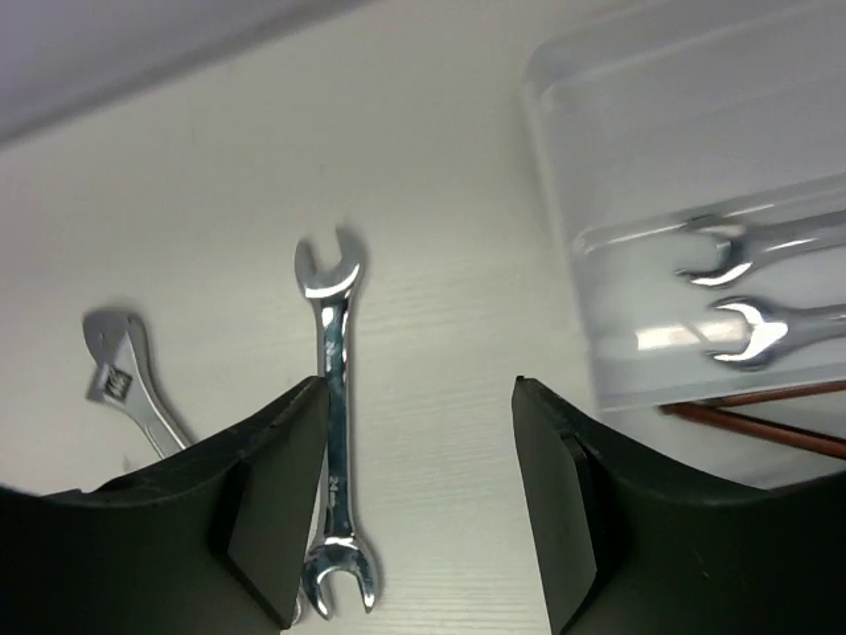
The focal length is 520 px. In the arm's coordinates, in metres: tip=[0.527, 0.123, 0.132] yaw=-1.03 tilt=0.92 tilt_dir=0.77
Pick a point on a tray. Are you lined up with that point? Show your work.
Tray: pixel (555, 132)
Spot straight below the gripper: (494, 361)
Gap right in the picture ~ 0.033 m
Gap up in the picture ~ 0.118 m
Picture right, in the arm's axes = (cos(yaw), sin(yaw)) = (cos(-1.03), sin(-1.03)) = (0.515, -0.857)
Picture up, in the arm's axes = (-sin(yaw), cos(yaw)) = (0.857, 0.515)
Move = gap right * picture right + gap up * picture up = 0.033 * (0.515, -0.857) + 0.118 * (0.857, 0.515) = (0.118, 0.032) m
New position = tip + move = (0.527, 0.123) + (0.118, 0.032) = (0.645, 0.155) m
Distance to move = sqrt(0.118**2 + 0.032**2) = 0.122 m
Lined up (within 0.02 m)? 0.122 >= 0.02, so no
